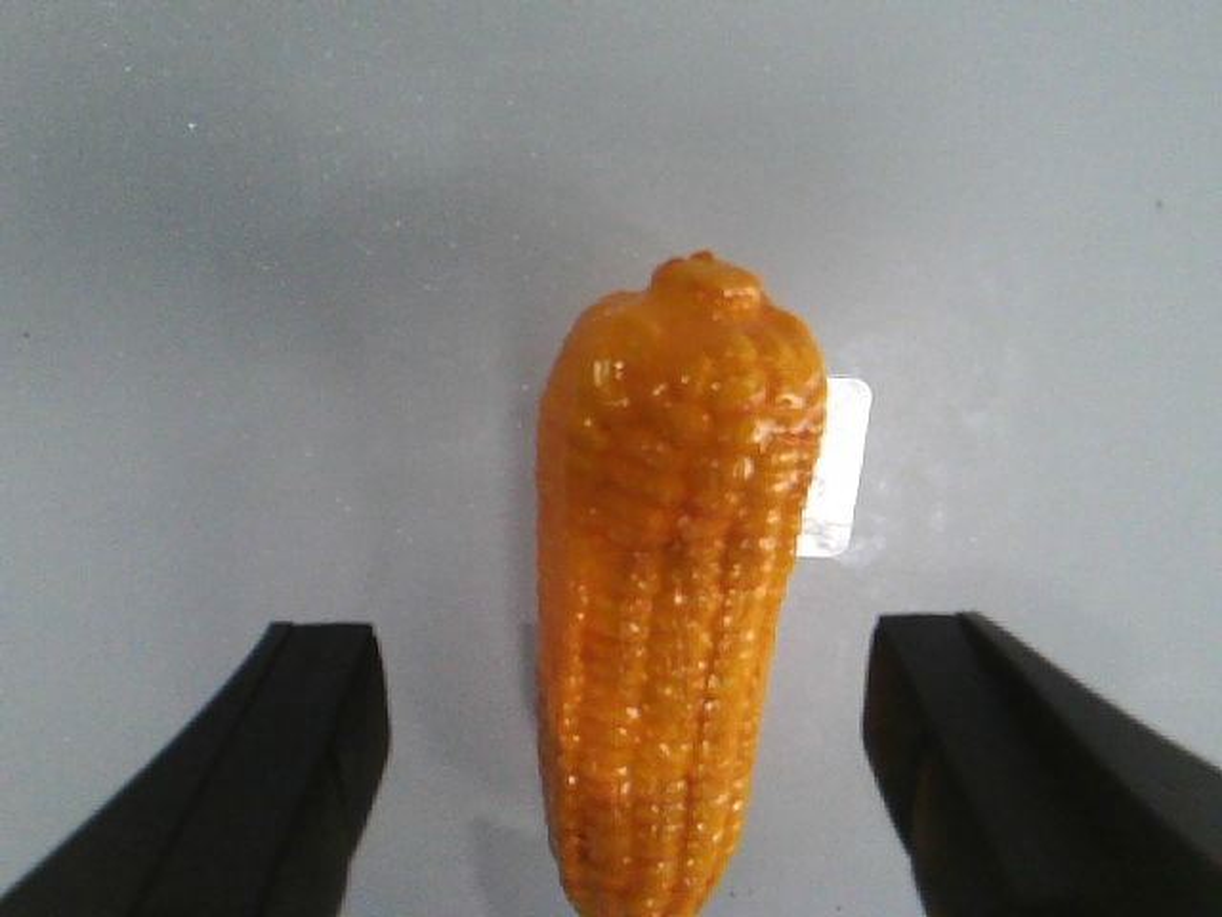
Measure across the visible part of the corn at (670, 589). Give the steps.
True span ~ 3.9 cm
Edges: (538, 563), (778, 610)
Apparent span = sqrt((778 - 538)**2 + (610 - 563)**2) = 245 px
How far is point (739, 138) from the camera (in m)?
0.16
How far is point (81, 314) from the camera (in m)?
0.17
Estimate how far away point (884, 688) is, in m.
0.11
